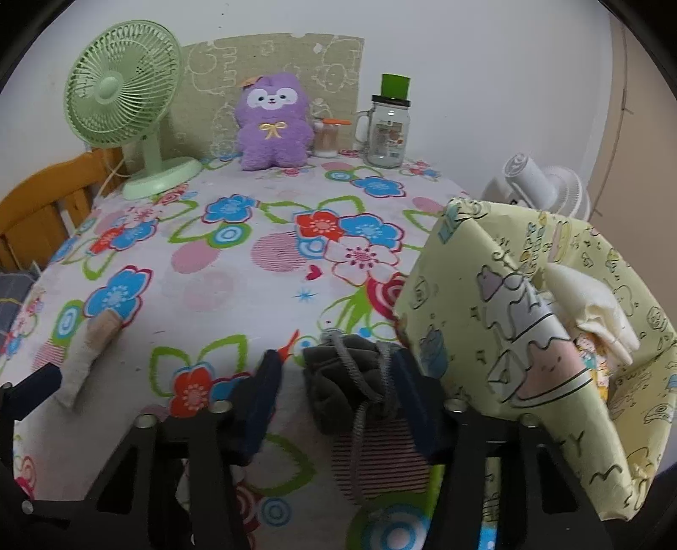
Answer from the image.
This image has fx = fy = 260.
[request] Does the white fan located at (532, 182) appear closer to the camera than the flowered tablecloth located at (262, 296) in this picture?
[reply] No.
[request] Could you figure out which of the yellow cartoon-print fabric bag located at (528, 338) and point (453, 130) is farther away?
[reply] Point (453, 130).
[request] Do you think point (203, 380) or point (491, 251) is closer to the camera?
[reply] Point (491, 251).
